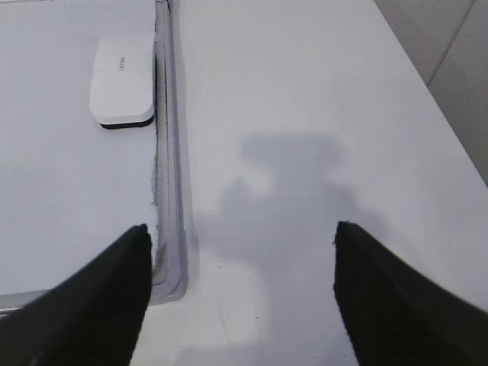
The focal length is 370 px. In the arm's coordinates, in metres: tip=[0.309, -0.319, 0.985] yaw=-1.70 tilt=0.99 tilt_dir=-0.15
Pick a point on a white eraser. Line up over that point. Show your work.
White eraser: pixel (123, 81)
Where the gripper would land: (230, 338)
Error right in the picture ~ -0.111 m
Error up in the picture ~ 0.239 m
Picture right, in the arm's axes = (cos(yaw), sin(yaw)) = (cos(-1.70), sin(-1.70)) = (-0.129, -0.992)
Picture up, in the arm's axes = (-sin(yaw), cos(yaw)) = (0.992, -0.129)
Move = error right * picture right + error up * picture up = -0.111 * (-0.129, -0.992) + 0.239 * (0.992, -0.129) = (0.251, 0.079) m
Target = tip + move = (0.309, -0.319) + (0.251, 0.079) = (0.560, -0.240) m
Length of the move = sqrt(0.251**2 + 0.079**2) = 0.263 m
Lined up before the move (within 0.02 m)? 0.263 >= 0.02, so no
